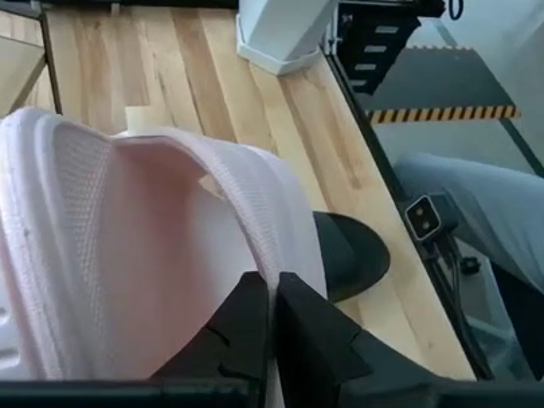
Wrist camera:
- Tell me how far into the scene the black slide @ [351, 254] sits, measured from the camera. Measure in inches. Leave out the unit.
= 17.4
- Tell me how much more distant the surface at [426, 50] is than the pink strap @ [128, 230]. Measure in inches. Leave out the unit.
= 89.7
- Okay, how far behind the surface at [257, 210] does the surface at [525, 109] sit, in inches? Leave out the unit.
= 90.5
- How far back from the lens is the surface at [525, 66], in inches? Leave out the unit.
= 104.1
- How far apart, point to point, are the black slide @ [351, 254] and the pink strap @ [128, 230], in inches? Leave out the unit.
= 13.4
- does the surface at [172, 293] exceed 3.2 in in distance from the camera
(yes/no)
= Yes.
